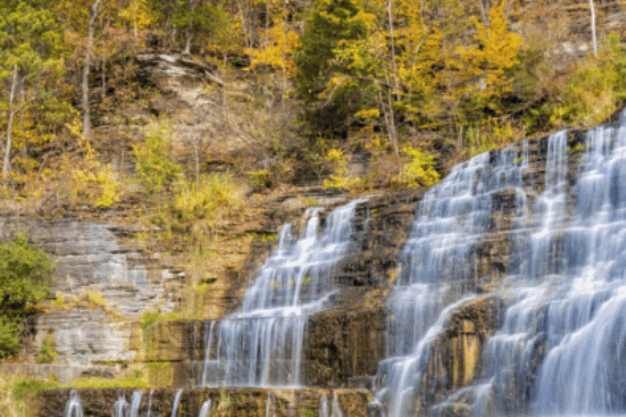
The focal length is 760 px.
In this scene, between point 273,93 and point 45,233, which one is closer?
point 45,233

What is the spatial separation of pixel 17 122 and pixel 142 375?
13.2 m

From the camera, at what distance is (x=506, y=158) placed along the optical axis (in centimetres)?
1579

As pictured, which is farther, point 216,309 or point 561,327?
point 216,309

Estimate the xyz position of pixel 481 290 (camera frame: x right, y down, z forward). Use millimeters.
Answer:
(2943, 1433, 13015)

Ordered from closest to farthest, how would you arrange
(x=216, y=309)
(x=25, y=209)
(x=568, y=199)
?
(x=568, y=199) → (x=216, y=309) → (x=25, y=209)

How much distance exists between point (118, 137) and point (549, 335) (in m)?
20.5

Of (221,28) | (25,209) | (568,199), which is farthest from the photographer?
(221,28)

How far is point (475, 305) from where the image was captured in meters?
11.8

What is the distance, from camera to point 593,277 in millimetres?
11609

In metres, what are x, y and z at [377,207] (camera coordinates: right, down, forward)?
(1.45, -0.03, 16.61)

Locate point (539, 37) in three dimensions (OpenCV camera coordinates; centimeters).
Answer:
(683, -514, 2246)

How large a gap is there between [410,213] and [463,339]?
476cm

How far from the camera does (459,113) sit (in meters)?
21.6

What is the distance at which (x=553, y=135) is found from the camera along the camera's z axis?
603 inches

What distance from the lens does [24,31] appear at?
90.8ft

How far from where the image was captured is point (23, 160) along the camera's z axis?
26.8m

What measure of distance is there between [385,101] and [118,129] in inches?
425

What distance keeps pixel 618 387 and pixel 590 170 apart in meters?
5.75

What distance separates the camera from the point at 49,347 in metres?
18.9

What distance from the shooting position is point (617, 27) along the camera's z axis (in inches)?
901

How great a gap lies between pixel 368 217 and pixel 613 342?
301 inches
